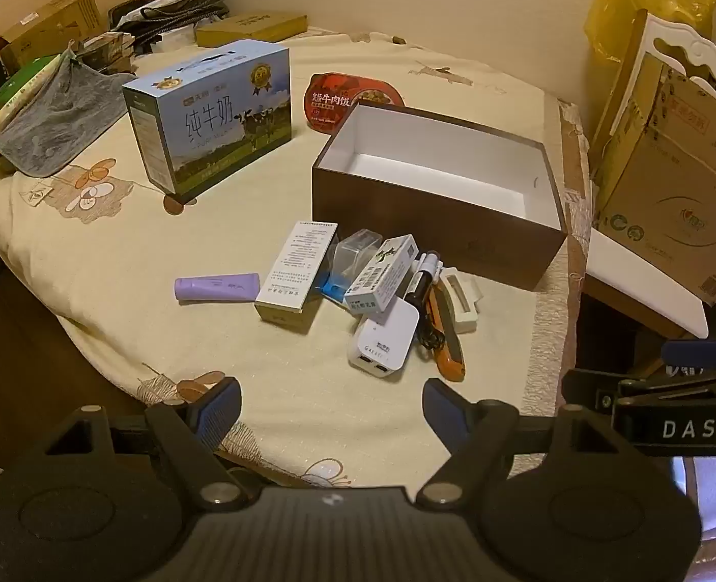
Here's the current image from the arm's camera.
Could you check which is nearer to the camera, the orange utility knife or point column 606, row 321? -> orange utility knife
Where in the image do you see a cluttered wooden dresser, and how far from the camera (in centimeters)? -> not visible
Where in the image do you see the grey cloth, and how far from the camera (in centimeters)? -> column 53, row 121, 68 cm
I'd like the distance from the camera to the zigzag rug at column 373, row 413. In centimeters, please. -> not in frame
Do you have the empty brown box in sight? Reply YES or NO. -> YES
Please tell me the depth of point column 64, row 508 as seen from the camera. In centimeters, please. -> 4
